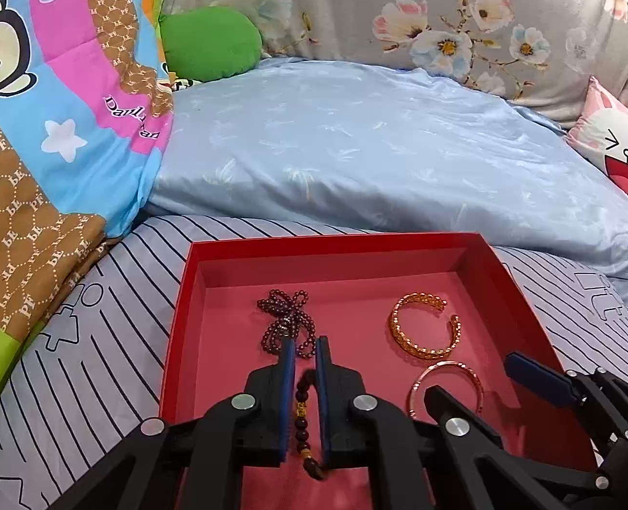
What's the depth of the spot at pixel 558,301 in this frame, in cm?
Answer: 23.8
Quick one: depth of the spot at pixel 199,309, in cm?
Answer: 20.3
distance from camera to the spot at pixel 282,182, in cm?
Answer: 29.8
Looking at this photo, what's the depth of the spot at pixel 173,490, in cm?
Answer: 4.8
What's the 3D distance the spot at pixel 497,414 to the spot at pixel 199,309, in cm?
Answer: 23.0
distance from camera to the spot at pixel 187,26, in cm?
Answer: 59.7
